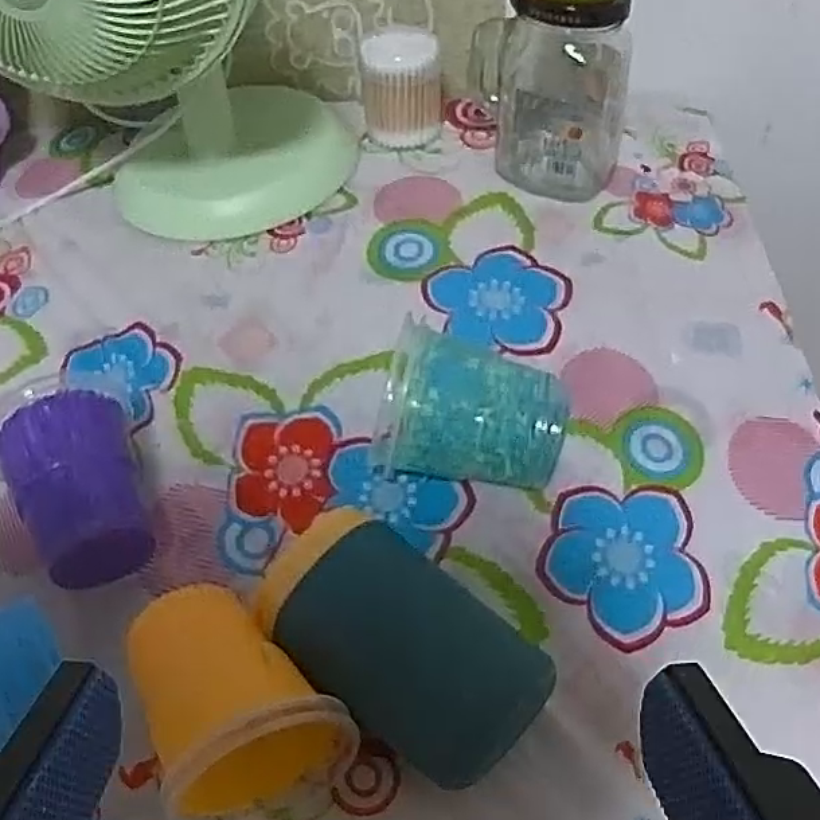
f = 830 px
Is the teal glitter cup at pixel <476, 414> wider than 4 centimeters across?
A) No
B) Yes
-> B)
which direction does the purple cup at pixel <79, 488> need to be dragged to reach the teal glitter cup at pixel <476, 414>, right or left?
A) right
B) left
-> A)
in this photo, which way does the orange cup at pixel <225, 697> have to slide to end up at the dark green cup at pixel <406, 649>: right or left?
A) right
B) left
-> A)
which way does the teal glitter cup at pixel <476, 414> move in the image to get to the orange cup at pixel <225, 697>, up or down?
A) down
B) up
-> A)
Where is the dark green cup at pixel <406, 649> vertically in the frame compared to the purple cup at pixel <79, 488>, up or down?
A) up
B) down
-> B)
